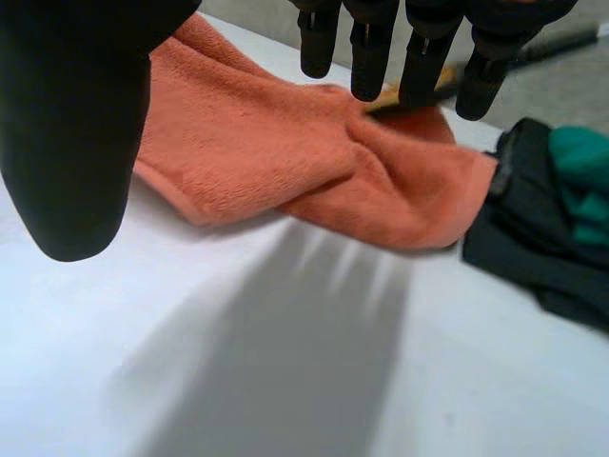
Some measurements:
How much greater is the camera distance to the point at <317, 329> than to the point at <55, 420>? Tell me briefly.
Something like 62 millimeters.
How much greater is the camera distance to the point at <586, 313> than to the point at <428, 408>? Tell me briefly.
Something like 75 millimeters.
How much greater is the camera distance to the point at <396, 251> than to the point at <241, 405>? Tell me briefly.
Something like 115 millimeters.
